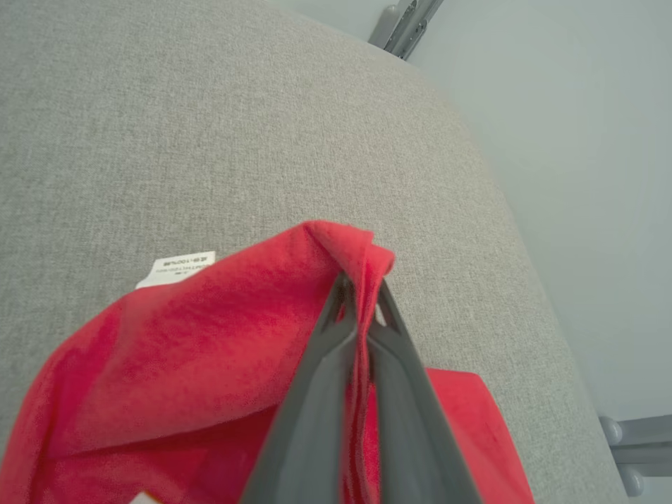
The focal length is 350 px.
**Now determine: point (488, 341) or point (94, 204), which is farther from the camera?**
Point (488, 341).

**What's the z-distance of point (164, 162) from the camera, in m?**
0.20 metres.

**Give the 3D distance separating point (164, 162) and point (426, 113). Measure in m.**
0.27 metres.

**I need the actual distance from point (472, 270) to point (441, 218), not the on-screen one. Measure in m.**
0.05 metres.

**Let me know how far beyond point (441, 218) point (503, 106) sits along the viewing direction. Measure in m.**
0.40 metres.

**Of point (426, 113) and point (472, 270), which is a longer way from the camera?**
Point (426, 113).

